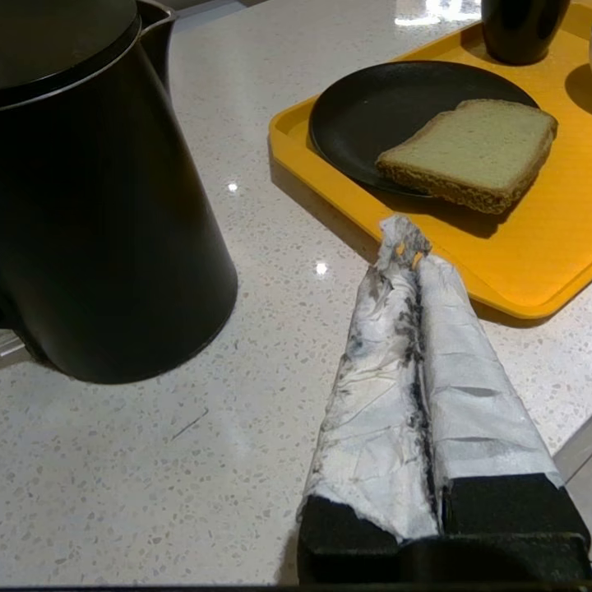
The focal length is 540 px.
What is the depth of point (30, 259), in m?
0.248
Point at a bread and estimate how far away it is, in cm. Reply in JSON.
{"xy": [470, 152], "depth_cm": 40.1}
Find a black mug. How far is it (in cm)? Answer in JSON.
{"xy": [520, 29], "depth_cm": 51.8}
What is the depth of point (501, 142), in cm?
40.7
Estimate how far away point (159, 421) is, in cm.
30.7
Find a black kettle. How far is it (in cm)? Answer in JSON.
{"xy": [31, 181], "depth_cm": 21.8}
